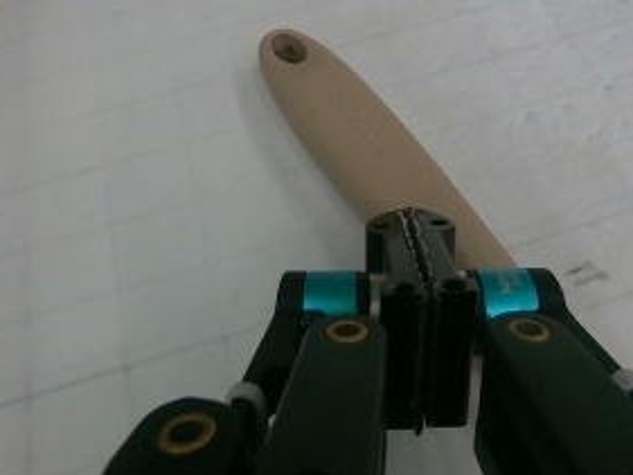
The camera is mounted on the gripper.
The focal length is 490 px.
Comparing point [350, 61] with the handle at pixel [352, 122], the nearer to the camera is the handle at pixel [352, 122].
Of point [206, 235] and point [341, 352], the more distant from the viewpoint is point [206, 235].
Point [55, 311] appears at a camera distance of thirteen centimetres.
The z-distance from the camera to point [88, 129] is fifteen centimetres.
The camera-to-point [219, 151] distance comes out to fourteen centimetres.
